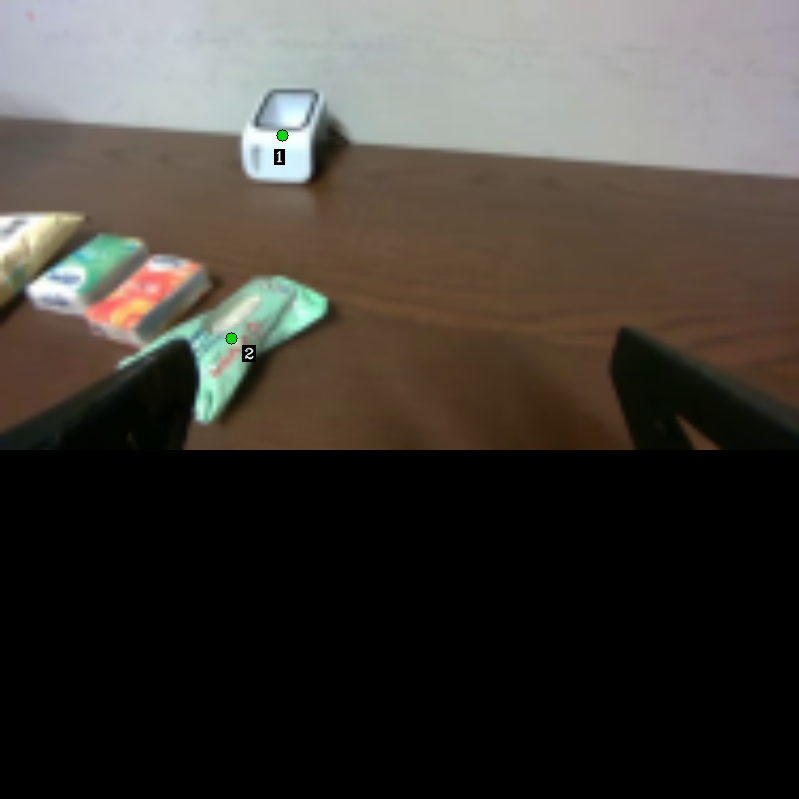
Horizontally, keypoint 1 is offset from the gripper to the left.
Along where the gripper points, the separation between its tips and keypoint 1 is 40.5cm.
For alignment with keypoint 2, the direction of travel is left.
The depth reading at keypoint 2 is 26.2cm.
